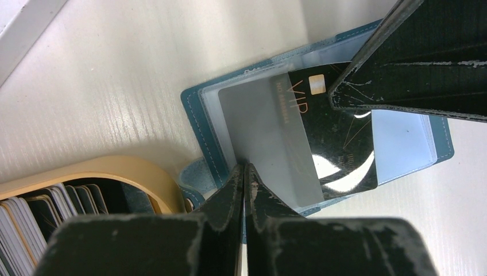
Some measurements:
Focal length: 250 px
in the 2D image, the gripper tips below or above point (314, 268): above
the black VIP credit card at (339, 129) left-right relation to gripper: right
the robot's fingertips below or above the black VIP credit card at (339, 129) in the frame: below
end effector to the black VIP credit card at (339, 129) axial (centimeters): 2
